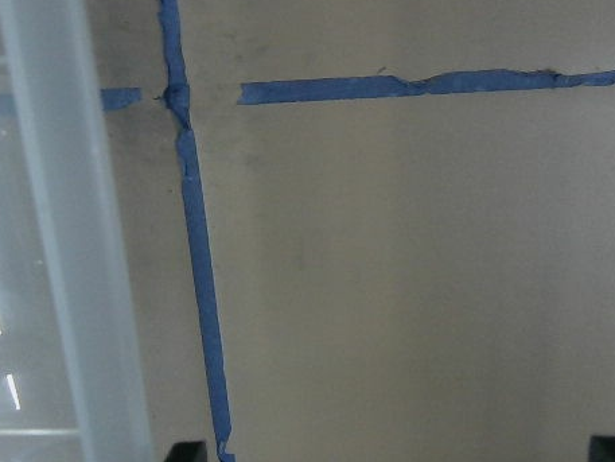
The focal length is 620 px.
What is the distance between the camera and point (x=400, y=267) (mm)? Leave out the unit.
325
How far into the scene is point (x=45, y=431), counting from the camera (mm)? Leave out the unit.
365
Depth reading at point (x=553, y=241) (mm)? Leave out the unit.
319
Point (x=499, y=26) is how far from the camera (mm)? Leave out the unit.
282
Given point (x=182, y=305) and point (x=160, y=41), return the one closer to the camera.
point (x=160, y=41)
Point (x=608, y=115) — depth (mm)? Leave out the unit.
295
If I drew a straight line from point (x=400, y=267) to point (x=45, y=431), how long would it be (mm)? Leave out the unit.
222
